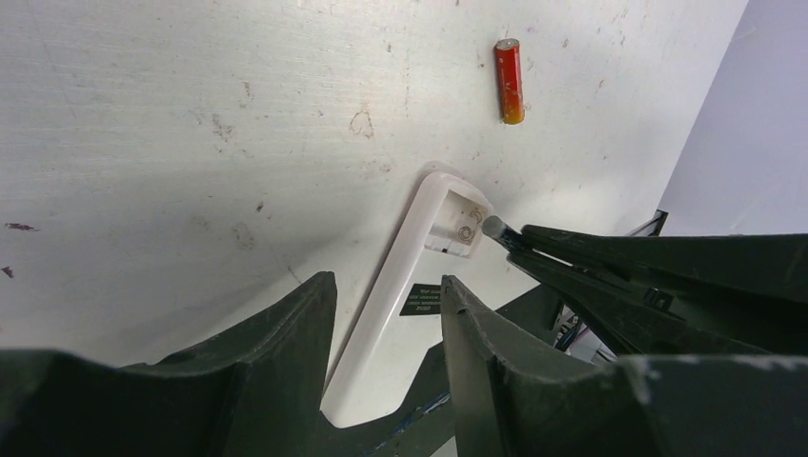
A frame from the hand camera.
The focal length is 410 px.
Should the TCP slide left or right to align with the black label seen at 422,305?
The black label seen at 422,305? right.
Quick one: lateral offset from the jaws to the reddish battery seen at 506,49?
Close to 5.2cm to the right.
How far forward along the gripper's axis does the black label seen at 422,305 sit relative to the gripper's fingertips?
2.0cm or so.
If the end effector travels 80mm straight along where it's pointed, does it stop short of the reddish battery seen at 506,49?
Yes
